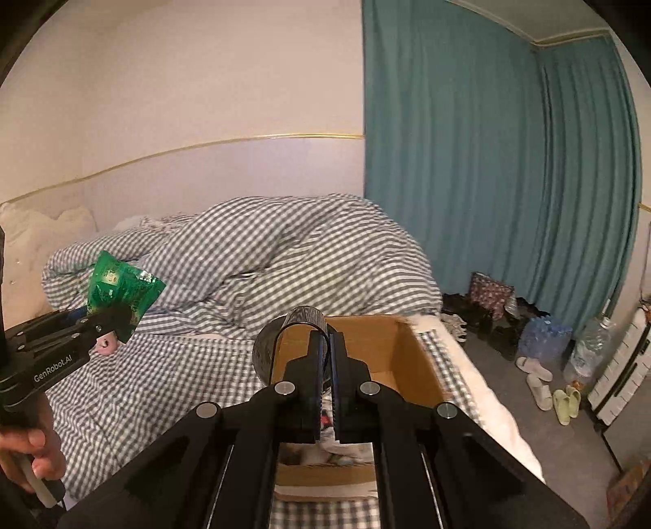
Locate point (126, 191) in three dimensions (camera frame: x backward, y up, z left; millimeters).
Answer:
(-1217, 543, 1327)

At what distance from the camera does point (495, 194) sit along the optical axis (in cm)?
143.2

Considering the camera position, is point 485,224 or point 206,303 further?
point 485,224

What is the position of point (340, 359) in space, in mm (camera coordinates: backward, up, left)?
(-102, -37, -6)

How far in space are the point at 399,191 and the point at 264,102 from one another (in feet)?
3.080

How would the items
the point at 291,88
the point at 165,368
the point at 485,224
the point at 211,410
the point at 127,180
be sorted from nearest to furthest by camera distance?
the point at 211,410 → the point at 165,368 → the point at 291,88 → the point at 127,180 → the point at 485,224

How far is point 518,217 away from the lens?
4.891 feet

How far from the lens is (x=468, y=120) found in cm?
121.0

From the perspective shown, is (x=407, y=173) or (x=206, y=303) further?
(x=407, y=173)

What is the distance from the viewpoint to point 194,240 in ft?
1.784

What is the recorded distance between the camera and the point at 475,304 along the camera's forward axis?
1.575 meters

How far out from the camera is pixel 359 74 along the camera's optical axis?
106.8 cm

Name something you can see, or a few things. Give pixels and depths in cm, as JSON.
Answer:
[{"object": "dark roll", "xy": [265, 353], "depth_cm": 13.9}]

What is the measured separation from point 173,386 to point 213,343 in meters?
0.168

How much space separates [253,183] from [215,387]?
44.44 inches

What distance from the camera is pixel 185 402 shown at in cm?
40.3

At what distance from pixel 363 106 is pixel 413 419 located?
1.467 metres

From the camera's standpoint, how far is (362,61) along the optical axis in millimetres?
1031
